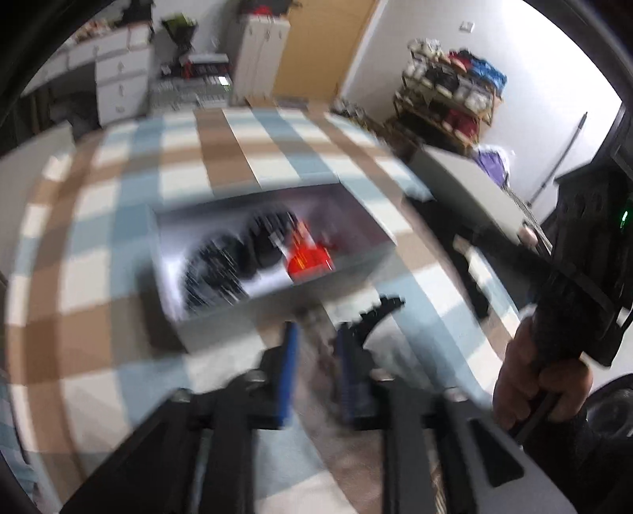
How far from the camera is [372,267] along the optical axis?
202 millimetres

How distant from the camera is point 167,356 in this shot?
149 millimetres

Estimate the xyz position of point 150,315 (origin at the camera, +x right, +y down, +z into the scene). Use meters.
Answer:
(-0.136, 0.037, 0.161)

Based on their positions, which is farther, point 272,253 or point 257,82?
point 257,82

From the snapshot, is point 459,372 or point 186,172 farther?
point 186,172

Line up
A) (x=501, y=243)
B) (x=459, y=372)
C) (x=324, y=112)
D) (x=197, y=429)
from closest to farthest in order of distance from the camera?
(x=197, y=429) → (x=501, y=243) → (x=459, y=372) → (x=324, y=112)

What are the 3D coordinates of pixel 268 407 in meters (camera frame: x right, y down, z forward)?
(-0.015, 0.043, 0.066)

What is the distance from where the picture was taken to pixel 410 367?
0.204 metres

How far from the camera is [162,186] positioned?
0.801ft

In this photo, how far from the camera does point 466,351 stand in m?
0.234

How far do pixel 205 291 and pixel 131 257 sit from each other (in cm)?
9.3

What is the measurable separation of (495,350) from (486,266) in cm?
16.4

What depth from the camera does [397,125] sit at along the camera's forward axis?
1.421 metres

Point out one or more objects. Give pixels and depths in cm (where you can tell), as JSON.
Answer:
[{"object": "shoe rack", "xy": [449, 102], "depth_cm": 108.7}, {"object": "grey open box", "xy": [222, 316], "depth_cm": 12.9}, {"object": "black toothed clip", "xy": [375, 316]}]

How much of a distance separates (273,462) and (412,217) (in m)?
0.359

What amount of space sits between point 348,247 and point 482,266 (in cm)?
26.9

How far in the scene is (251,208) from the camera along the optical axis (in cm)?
20.4

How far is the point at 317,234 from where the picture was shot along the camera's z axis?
10.40 inches
